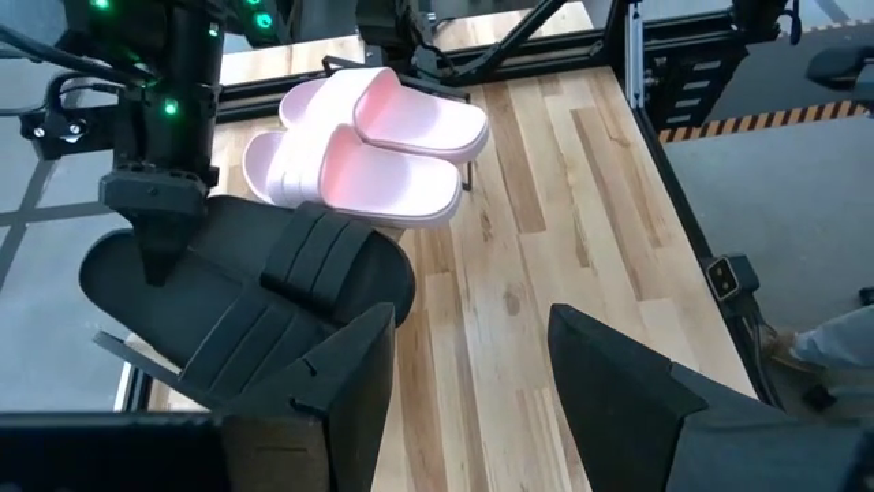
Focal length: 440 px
Please say distance from gripper finger tip until the pale pink slide at (411, 122). approx. 432 mm
